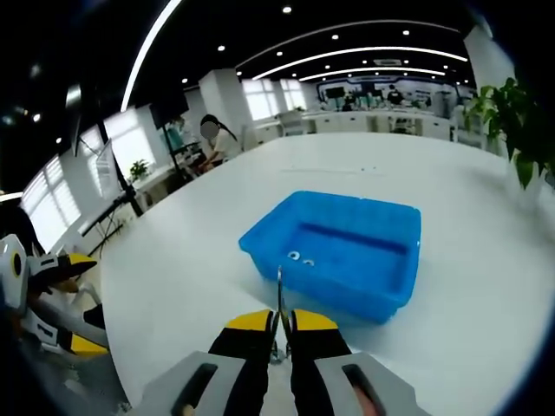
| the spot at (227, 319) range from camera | 16.8 cm |
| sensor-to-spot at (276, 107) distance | 509.2 cm |
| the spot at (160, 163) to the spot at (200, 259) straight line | 452.5 cm |
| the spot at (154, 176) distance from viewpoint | 181.1 cm |
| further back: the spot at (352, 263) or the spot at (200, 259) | the spot at (200, 259) |
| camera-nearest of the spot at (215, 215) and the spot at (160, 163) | the spot at (215, 215) |
